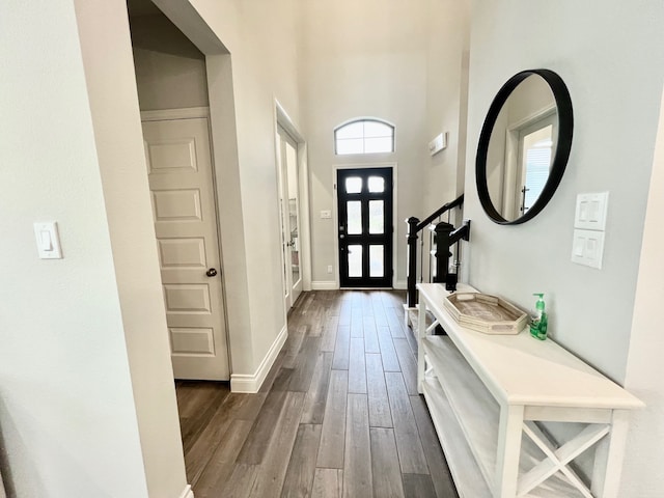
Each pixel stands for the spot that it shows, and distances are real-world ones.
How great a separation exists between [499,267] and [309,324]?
223 cm

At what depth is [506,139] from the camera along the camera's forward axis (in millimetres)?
1417

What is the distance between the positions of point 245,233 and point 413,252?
1873mm

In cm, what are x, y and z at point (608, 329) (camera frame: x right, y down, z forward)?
(83, 24, 84)

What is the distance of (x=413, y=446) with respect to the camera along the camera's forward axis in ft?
5.07

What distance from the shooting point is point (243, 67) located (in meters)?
1.90

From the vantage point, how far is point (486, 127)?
1.54 meters

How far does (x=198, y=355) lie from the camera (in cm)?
214

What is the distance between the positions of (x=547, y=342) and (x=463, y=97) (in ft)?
8.01

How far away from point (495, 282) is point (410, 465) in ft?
3.43

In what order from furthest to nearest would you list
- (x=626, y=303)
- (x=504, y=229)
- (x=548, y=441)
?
(x=504, y=229)
(x=548, y=441)
(x=626, y=303)

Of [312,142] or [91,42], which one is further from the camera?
[312,142]

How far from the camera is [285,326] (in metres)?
2.90

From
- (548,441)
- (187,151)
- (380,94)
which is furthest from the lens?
(380,94)

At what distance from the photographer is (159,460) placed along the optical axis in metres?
1.09

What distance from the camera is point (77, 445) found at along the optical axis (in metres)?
1.04

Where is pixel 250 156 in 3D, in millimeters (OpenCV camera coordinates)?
(-589, -671, 2025)

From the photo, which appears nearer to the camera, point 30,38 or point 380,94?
point 30,38

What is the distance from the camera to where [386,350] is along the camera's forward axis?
2604mm

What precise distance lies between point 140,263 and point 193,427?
51.3 inches

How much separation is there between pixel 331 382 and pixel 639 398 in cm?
172

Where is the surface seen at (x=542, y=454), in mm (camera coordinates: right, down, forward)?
(767, 752, 1023)

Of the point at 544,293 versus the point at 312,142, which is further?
the point at 312,142
